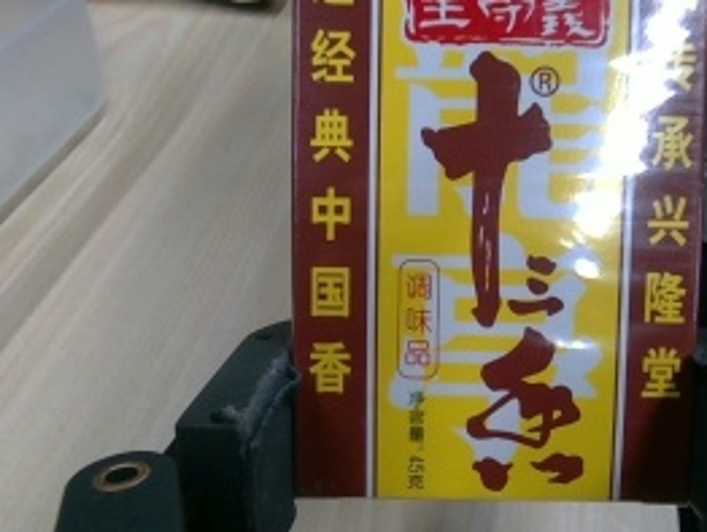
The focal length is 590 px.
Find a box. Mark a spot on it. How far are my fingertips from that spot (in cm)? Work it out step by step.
Where the fingertips would meet: pixel (481, 363), depth ≈ 11.4 cm
Box: pixel (500, 114), depth ≈ 8.2 cm
Ahead = object depth - fingertip depth = 8.2 - 11.4 = -3.2 cm
Right of the fingertips ≈ 0.0 cm
Down from the fingertips ≈ -3.7 cm
Distance = √(ahead² + right² + down²) = √((-3.2)² + 0.0² + (-3.7)²) = 4.9 cm
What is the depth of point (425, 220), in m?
0.084
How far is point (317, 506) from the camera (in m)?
0.155
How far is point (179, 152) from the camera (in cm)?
23.0
